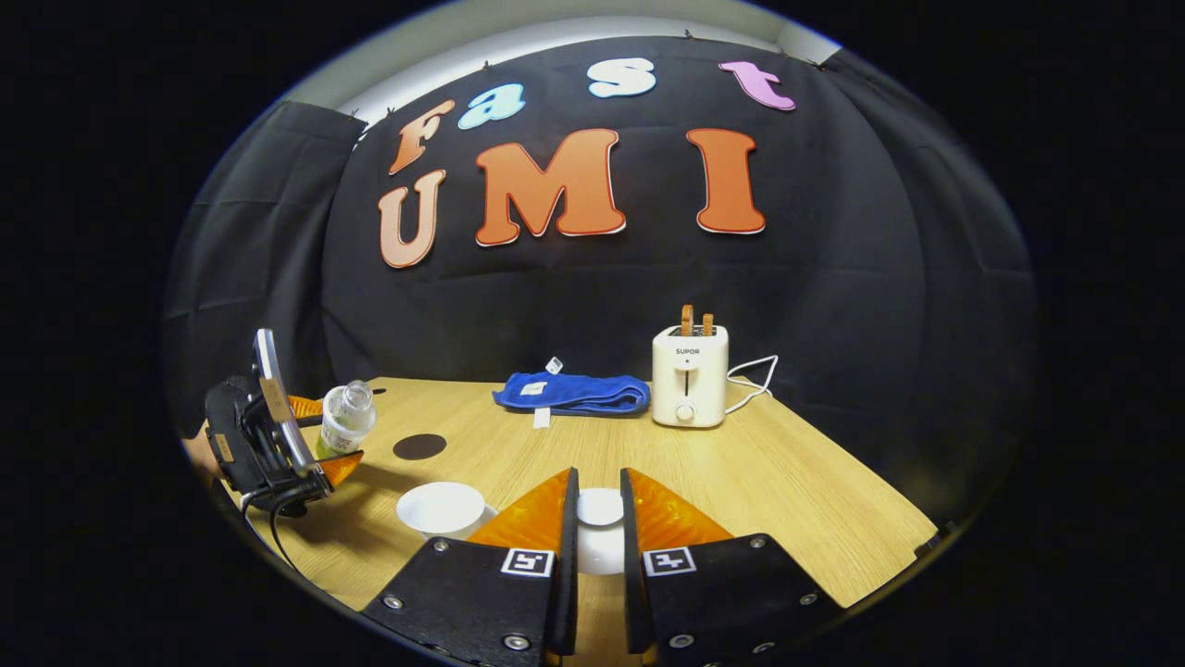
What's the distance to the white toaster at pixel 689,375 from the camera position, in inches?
about 16.4 in
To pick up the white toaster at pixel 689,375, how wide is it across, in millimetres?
about 112 mm
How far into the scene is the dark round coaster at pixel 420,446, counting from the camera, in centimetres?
about 39.4 cm
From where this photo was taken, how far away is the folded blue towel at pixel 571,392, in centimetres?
about 58.1 cm
